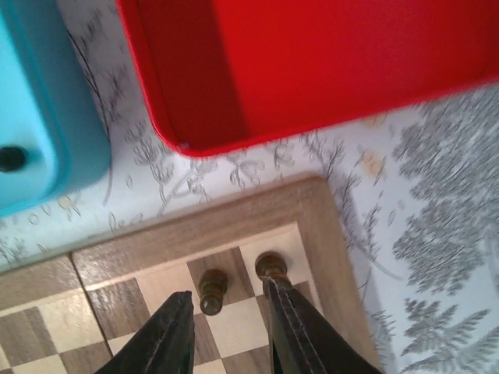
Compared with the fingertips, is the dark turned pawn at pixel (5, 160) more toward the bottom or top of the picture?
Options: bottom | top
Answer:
top
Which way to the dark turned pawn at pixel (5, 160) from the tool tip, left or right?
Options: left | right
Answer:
left
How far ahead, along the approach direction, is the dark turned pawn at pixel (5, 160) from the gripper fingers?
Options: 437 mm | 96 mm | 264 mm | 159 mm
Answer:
96 mm
